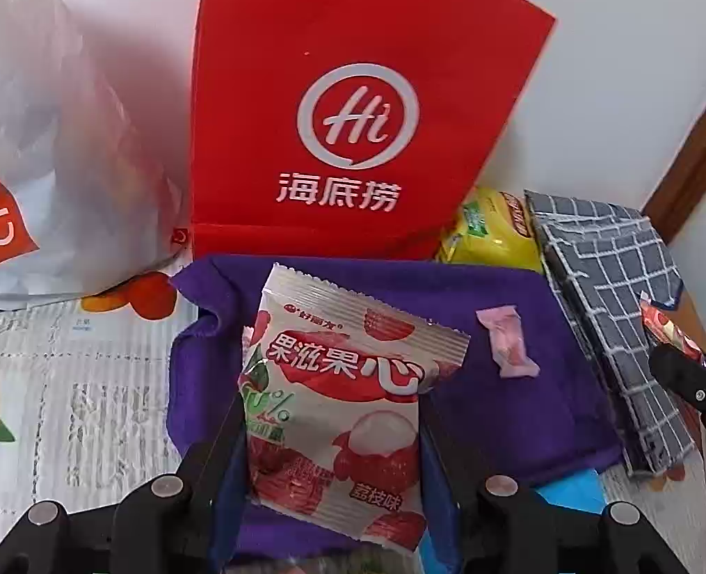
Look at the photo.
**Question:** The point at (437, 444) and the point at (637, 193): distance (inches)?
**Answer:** 27.0 inches

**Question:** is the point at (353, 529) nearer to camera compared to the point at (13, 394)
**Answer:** yes

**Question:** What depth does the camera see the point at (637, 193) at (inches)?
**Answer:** 22.7 inches

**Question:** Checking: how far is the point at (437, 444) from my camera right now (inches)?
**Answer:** 3.5 inches

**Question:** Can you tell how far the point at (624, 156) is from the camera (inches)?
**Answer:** 20.2 inches

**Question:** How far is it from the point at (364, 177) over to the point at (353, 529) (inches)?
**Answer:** 10.4 inches

